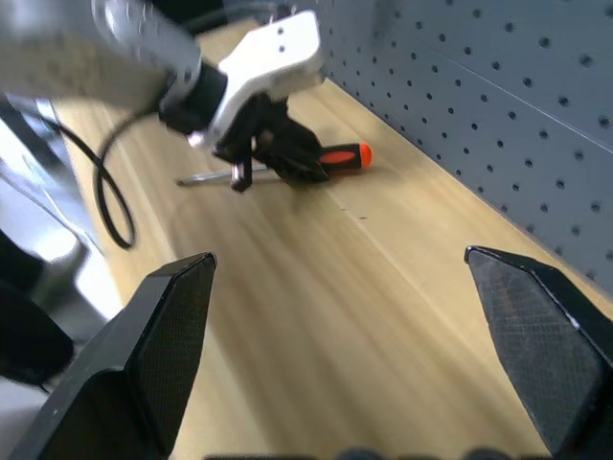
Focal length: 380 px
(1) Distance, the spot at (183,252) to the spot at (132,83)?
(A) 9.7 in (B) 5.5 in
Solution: B
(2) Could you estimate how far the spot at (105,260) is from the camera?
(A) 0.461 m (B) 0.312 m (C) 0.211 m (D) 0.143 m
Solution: B
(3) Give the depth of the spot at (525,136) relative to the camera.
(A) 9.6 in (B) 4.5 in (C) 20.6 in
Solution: A
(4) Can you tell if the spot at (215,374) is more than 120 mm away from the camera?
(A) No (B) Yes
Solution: B
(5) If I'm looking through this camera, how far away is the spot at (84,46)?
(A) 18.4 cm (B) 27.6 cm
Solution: A
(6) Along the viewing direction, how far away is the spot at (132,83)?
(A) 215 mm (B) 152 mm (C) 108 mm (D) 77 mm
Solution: A
